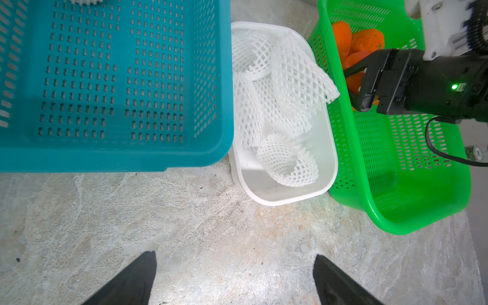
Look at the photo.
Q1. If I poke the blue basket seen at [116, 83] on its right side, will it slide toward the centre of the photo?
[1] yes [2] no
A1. [2]

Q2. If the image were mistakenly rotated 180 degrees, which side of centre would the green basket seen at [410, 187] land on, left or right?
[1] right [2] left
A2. [2]

